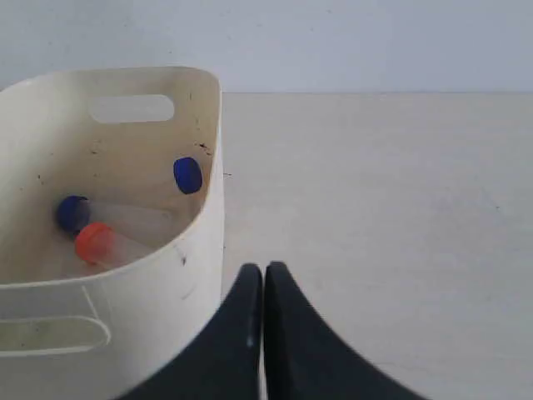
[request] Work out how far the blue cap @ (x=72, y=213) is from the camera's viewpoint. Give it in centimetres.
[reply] 39.0 cm
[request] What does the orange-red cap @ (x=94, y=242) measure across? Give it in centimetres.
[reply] 3.6 cm
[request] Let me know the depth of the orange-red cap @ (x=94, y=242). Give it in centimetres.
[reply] 36.0 cm
